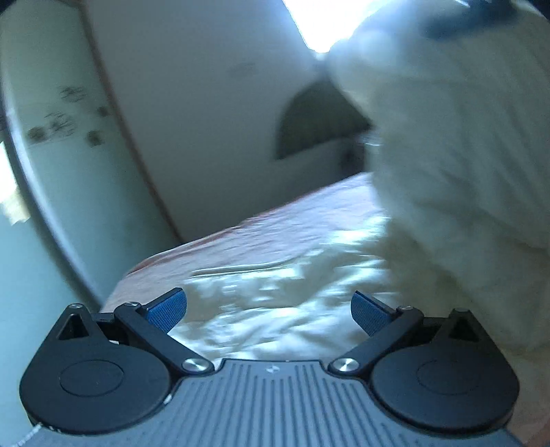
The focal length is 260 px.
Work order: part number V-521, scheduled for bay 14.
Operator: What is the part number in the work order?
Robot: V-521
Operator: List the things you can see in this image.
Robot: Two black gripper fingers with blue pads, crumpled white fabric, a large blurry white shape, a dark grey rounded shape, pale walls and a bright light.
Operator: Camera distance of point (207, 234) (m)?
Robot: 1.525 m.
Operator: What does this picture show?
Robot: A black gripper with blue pads is in front of rumpled white fabric in a tilted, partly blurred view of a room.
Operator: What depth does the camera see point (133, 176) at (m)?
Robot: 1.249 m.
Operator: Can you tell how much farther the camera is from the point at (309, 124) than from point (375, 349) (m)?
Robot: 1.216 m.
